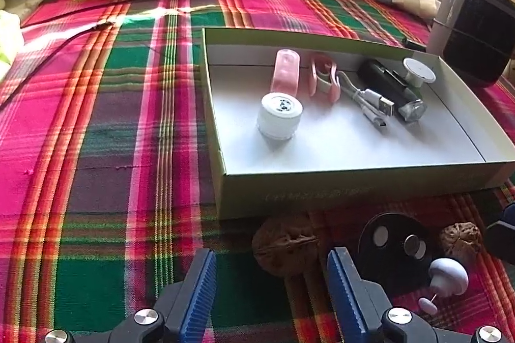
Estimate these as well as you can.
To separate the white cap at (280,111) from the white pushpin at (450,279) by inserting the gripper between them, on which side of the white cap at (280,111) does it enter in the image, left or right? Format: JSON
=> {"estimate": "right"}
If your eyes travel down the frame, which of the white pushpin or the white cap at (280,111) is the final one they meet? Format: JSON
=> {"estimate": "the white pushpin"}
Swinging the camera left or right: which one points it more at the white pushpin? Format: JSON
=> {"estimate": "right"}
Turning the image 90 degrees counterclockwise, in which half would the shallow green-sided box at (337,141) land, top or bottom? Format: JSON
=> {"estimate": "top"}
